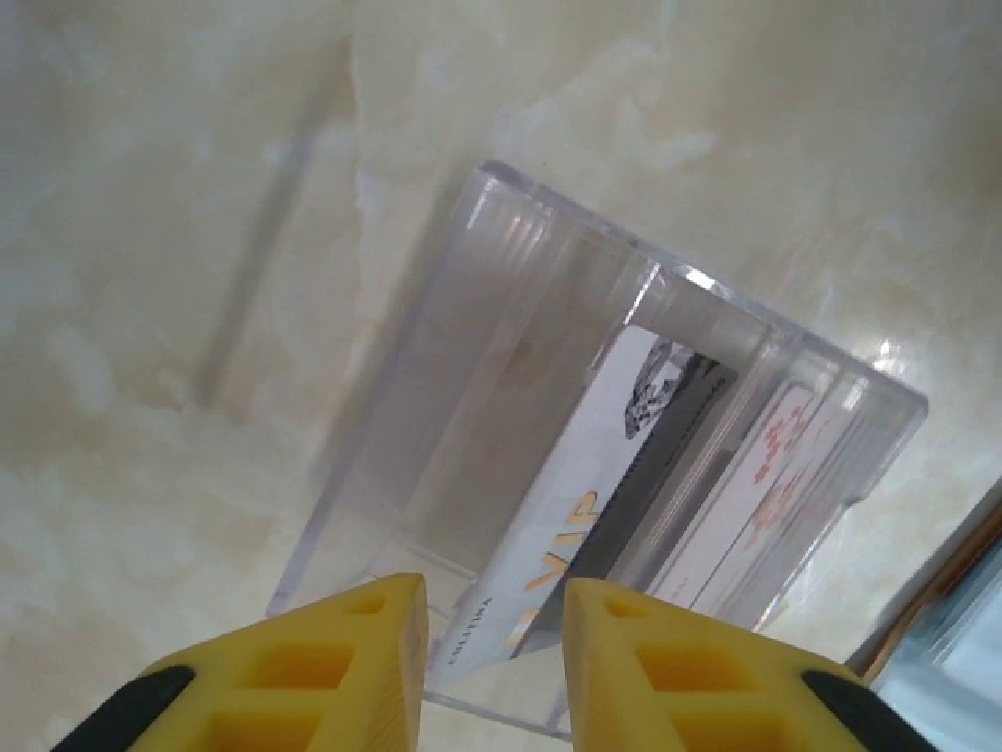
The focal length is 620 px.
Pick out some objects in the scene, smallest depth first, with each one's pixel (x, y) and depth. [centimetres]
1. white VIP card: [639, 375]; 11.7 cm
2. clear plastic box: [562, 394]; 17.0 cm
3. light blue plastic object: [944, 677]; 17.7 cm

